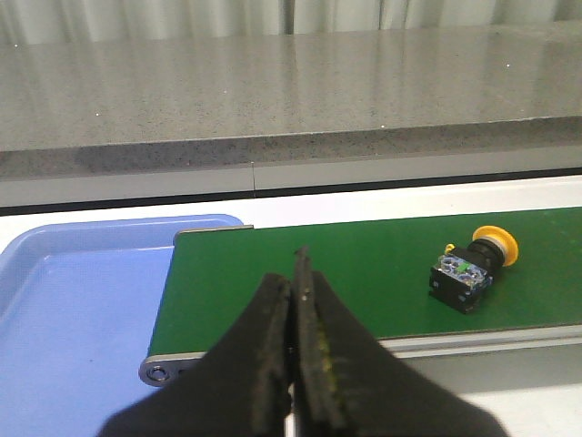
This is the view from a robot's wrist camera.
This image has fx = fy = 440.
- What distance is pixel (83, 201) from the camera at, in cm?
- 60.9 cm
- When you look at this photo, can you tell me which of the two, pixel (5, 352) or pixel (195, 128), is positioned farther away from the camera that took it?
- pixel (195, 128)
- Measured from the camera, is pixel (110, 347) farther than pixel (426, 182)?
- no
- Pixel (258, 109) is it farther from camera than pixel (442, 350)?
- yes
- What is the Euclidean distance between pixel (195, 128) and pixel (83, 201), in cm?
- 18.3 cm
